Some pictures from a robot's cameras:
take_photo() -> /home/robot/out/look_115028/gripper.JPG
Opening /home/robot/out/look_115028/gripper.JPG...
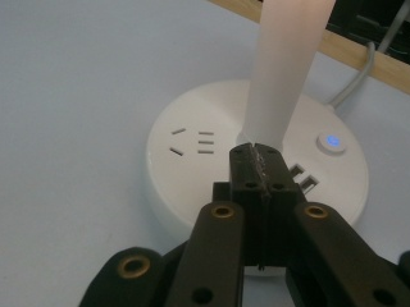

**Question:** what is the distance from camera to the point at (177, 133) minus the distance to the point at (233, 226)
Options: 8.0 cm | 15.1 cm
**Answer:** 8.0 cm

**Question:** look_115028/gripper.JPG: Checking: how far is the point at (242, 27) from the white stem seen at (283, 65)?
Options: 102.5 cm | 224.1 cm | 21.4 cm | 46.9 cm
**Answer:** 21.4 cm

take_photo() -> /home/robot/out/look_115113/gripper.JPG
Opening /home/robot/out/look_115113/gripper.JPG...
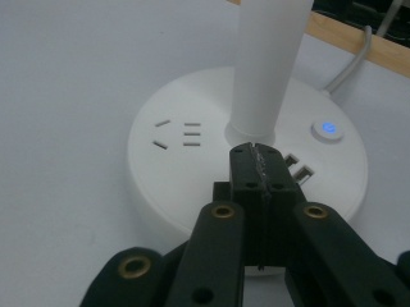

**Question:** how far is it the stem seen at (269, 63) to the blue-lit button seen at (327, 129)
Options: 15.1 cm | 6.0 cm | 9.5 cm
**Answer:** 6.0 cm

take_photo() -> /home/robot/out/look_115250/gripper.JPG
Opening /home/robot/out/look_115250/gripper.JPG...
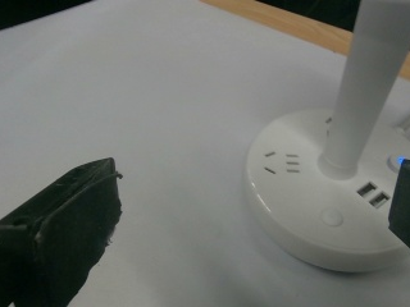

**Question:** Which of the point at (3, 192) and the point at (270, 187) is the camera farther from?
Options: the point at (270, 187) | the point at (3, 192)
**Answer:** the point at (3, 192)

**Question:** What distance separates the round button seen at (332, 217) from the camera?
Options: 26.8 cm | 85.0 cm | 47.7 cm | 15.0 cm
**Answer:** 15.0 cm

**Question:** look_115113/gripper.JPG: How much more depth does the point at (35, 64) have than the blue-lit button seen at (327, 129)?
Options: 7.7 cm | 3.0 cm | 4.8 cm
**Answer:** 7.7 cm

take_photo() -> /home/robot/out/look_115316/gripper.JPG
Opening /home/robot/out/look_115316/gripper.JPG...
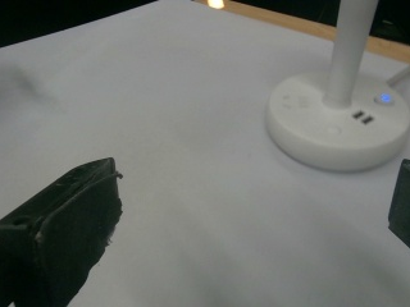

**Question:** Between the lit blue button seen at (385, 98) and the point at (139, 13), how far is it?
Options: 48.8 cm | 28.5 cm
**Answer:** 48.8 cm

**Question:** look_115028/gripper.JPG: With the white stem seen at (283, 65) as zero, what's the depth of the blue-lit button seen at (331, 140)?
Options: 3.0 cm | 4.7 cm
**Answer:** 4.7 cm

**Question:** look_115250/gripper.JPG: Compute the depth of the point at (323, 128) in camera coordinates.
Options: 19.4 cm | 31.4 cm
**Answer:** 19.4 cm

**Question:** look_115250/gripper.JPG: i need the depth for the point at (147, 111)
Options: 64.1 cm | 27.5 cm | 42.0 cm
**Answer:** 27.5 cm

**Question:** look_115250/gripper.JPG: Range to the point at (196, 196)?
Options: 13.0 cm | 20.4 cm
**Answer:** 20.4 cm

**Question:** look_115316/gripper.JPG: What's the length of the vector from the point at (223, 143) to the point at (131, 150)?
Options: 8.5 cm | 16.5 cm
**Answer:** 8.5 cm

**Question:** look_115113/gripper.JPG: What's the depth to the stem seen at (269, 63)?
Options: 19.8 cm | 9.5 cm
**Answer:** 9.5 cm

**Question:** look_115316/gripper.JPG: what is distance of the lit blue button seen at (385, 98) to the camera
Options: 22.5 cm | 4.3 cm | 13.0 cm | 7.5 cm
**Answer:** 22.5 cm

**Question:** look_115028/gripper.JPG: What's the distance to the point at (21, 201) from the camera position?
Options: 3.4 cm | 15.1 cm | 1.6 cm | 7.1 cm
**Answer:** 15.1 cm

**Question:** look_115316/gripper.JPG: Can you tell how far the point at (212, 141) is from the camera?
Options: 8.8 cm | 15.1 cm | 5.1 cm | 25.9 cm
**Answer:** 25.9 cm

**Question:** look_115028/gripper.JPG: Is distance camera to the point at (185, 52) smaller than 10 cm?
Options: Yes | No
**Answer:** No

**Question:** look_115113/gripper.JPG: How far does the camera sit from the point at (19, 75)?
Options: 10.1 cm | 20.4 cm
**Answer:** 20.4 cm

